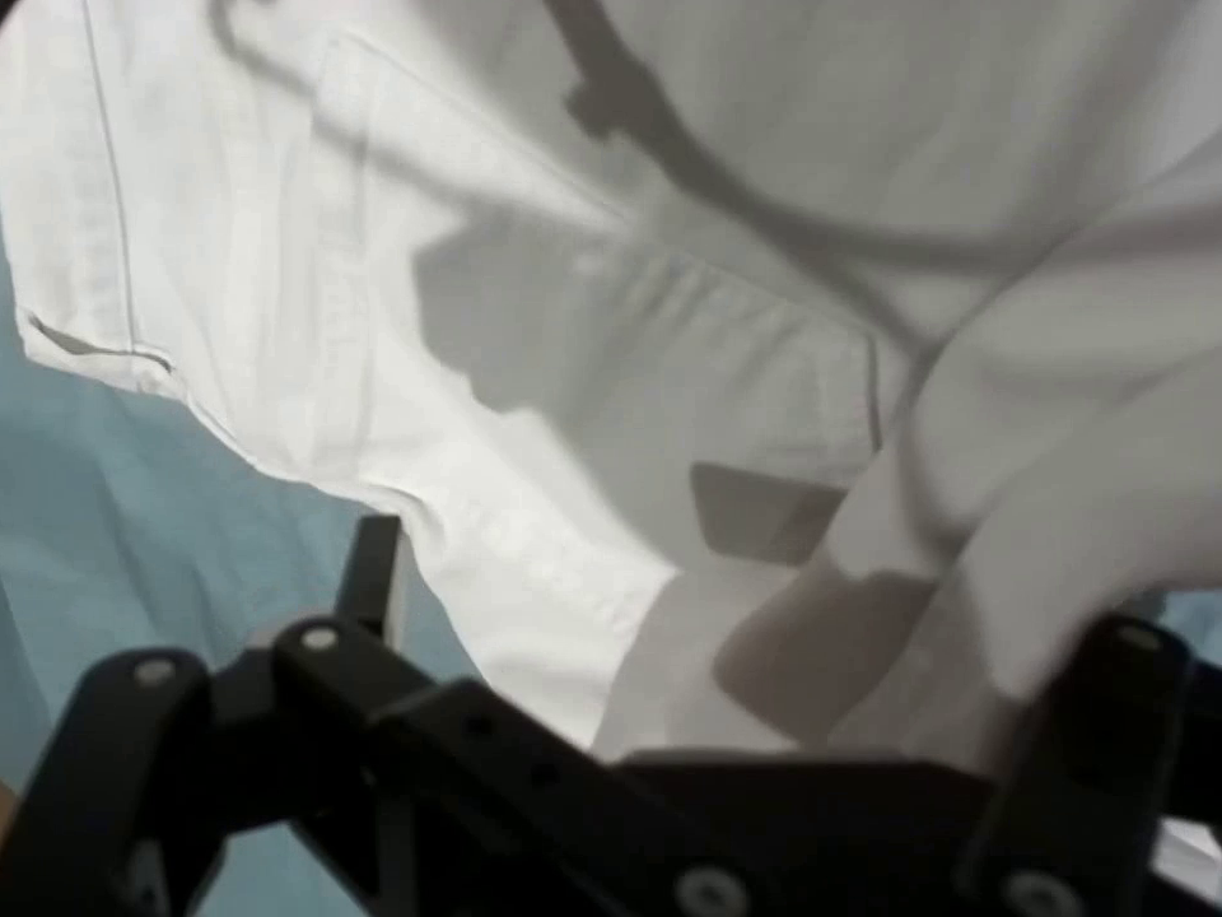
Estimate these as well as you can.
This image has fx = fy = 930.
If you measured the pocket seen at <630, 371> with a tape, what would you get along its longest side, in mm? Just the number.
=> 156
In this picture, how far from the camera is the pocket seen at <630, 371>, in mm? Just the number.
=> 251
